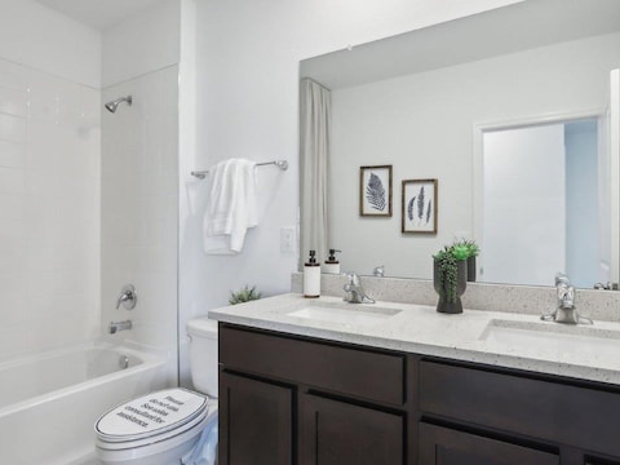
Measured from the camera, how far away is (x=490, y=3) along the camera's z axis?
1366mm

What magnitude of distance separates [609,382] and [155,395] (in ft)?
5.72

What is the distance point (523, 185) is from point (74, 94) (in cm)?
267

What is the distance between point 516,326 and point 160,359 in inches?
73.4

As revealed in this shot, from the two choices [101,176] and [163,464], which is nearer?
[163,464]

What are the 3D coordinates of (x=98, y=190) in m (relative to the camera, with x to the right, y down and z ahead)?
(-1.42, -0.28, 2.68)

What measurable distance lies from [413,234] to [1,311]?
2.26 meters

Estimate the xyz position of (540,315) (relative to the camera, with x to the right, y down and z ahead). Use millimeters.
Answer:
(756, 272, 1210)

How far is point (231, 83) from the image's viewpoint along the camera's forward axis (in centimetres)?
209

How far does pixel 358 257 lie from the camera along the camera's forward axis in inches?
64.8

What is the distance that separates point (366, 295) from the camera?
1.57m

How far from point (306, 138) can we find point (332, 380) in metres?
1.14

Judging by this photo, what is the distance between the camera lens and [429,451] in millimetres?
913

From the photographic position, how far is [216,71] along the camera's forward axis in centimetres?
217

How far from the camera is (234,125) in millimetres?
2086

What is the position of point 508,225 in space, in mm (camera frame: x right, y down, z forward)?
(707, -25, 1322)

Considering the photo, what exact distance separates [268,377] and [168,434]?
572 millimetres

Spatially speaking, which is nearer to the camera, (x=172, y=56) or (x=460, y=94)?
(x=460, y=94)

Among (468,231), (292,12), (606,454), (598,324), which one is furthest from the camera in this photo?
(292,12)

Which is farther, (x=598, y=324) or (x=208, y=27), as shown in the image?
(x=208, y=27)

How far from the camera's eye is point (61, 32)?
2.46 metres

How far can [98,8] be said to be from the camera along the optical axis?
7.78ft

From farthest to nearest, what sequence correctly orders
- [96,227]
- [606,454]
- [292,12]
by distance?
1. [96,227]
2. [292,12]
3. [606,454]
